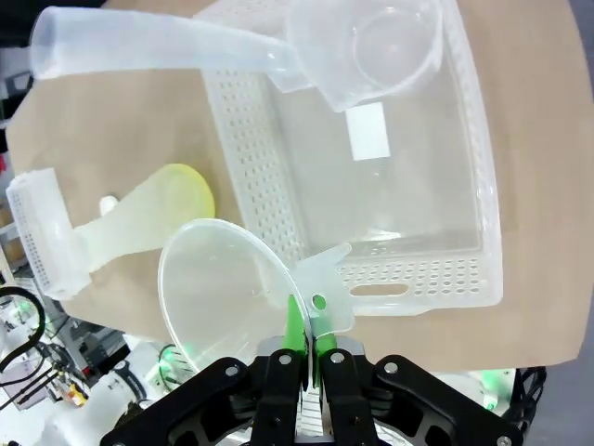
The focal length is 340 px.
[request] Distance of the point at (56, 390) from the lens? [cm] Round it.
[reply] It's 197cm away.
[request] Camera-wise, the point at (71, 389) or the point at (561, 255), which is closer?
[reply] It looks like the point at (561, 255) is nearer.
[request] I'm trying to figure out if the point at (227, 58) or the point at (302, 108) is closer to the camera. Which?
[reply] The nearer one is the point at (227, 58).
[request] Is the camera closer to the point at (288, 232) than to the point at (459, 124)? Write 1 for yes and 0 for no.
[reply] 0
